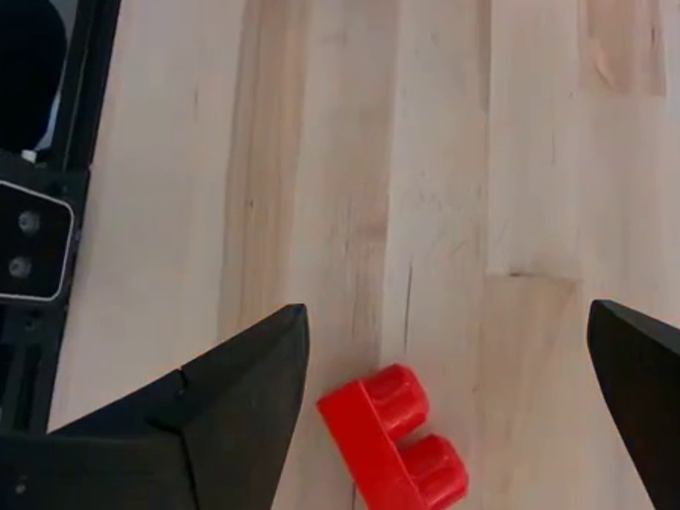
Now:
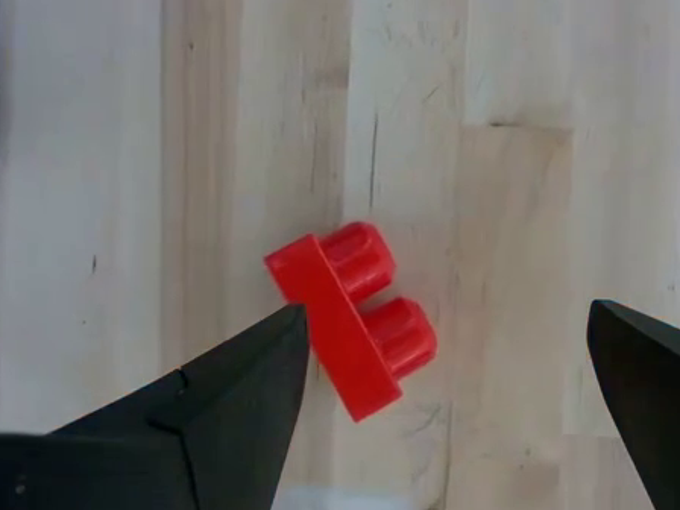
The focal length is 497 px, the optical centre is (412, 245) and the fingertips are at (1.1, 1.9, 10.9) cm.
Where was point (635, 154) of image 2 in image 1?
[637, 300]
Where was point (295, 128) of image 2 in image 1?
[338, 276]
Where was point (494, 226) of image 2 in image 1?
[515, 367]
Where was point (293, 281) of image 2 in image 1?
[340, 420]
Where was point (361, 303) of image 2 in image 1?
[400, 441]
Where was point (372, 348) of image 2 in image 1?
[410, 484]
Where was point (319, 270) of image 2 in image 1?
[363, 411]
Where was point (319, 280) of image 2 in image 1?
[363, 419]
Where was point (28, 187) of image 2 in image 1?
[97, 326]
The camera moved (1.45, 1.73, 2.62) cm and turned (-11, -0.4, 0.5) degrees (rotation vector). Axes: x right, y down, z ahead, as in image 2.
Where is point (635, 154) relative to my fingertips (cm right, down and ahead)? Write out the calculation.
Match in image 1: (637, 300)
Lens distortion: small
Corrected for the turn = (637, 300) rotated by (11, 0.4, -0.5) degrees = (641, 202)
Shift in y = 202 - 154 = 48 px
Pixels from centre = 202 - 245 = -43 px
Depth = (focal length * move down - pixels from centre * move ahead) / shift = (497 * 1.73 - (-43) * 2.62) / 48 = (859.81 - (-112.66)) / 48 = 972.47 / 48 = 20.3 cm
Right of the camera = (x - centre x) * depth / focal length = (635 - 412) * 20.3 / 497 = 9.1 cm
Down from the camera = (y - centre y) * depth / focal length = (154 - 245) * 20.3 / 497 = -3.7 cm
Offset = (right, down, depth) - fingertips = (9.1, -3.7, 20.3) - (1.1, 1.9, 10.9) = (8.0, -5.6, 9.4) cm
Between the fingers? no
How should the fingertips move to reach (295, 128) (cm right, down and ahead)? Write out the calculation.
Match in image 1: (338, 276)
Lens distortion: small
Corrected for the turn = (338, 276) rotated by (11, 0.4, -0.5) degrees = (341, 181)
Shift in y = 181 - 128 = 53 px
Pixels from centre = 181 - 245 = -64 px
Depth = (focal length * move down - pixels from centre * move ahead) / shift = (497 * 1.73 - (-64) * 2.62) / 53 = (859.81 - (-167.68)) / 53 = 1027.49 / 53 = 19.4 cm
Right of the camera = (x - centre x) * depth / focal length = (295 - 412) * 19.4 / 497 = -4.6 cm
Down from the camera = (y - centre y) * depth / focal length = (128 - 245) * 19.4 / 497 = -4.6 cm
Offset = (right, down, depth) - fingertips = (-4.6, -4.6, 19.4) - (1.1, 1.9, 10.9) = (-5.7, -6.5, 8.5) cm
Between the fingers? no
